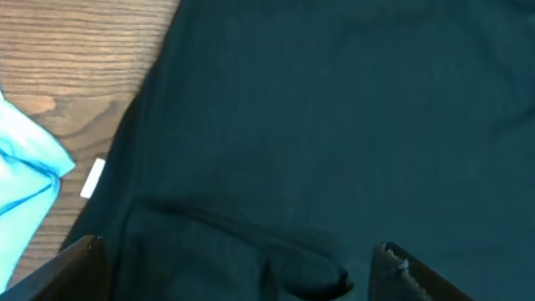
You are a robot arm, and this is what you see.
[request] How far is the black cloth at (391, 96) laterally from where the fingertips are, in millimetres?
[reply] 105 millimetres to the right
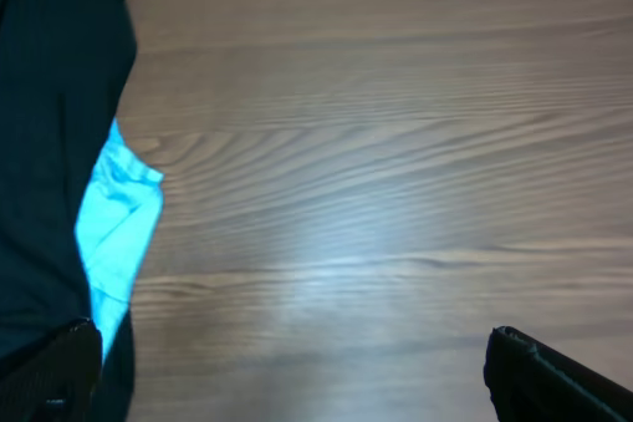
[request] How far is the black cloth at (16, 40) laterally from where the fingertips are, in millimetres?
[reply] 252 millimetres to the left
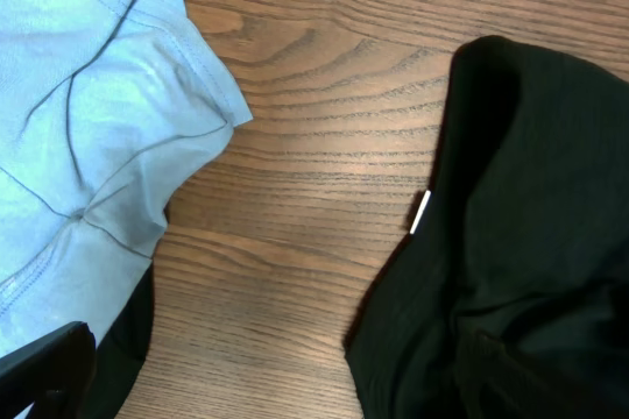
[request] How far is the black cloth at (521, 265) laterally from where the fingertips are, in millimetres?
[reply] 130 millimetres to the right
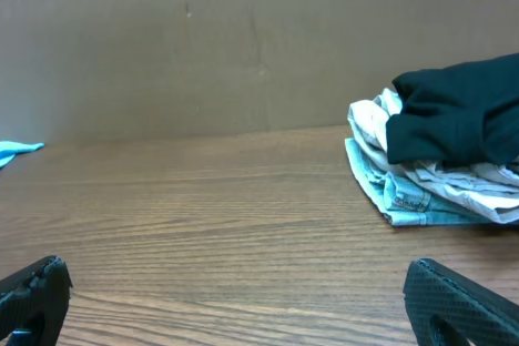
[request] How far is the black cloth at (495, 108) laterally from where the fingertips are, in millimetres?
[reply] 219 millimetres to the right
